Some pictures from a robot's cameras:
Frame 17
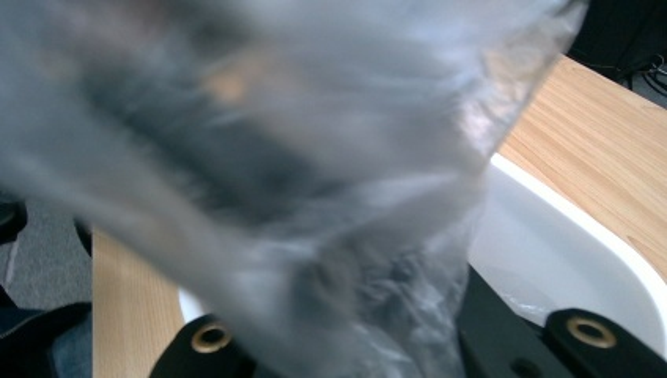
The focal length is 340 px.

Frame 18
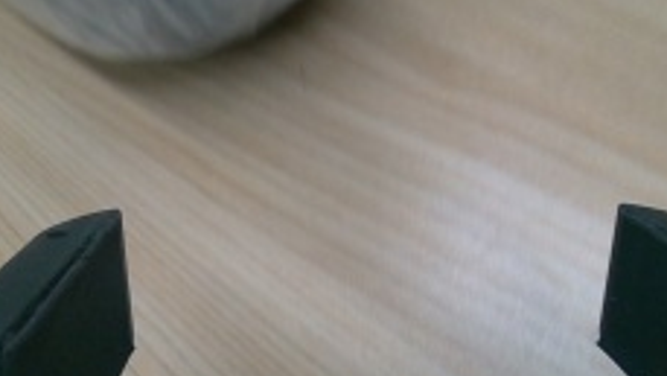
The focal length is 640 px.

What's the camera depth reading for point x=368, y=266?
around 15.3 cm
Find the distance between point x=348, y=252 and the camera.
around 15.6 cm
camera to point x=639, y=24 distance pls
around 19.2 cm
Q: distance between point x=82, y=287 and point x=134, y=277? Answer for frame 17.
around 95.3 cm
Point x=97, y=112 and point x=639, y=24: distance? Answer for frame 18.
around 16.2 cm
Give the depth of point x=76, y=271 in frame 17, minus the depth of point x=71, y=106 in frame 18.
86.0 cm
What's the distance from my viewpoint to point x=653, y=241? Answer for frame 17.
around 27.8 cm
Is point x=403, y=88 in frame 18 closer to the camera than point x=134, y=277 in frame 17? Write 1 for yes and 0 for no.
1
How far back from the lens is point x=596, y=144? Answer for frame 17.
around 35.1 cm
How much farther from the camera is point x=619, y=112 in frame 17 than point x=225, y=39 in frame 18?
20.2 cm
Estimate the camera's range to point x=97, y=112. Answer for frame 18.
around 18.2 cm
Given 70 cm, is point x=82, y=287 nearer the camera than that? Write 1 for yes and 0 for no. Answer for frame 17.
0
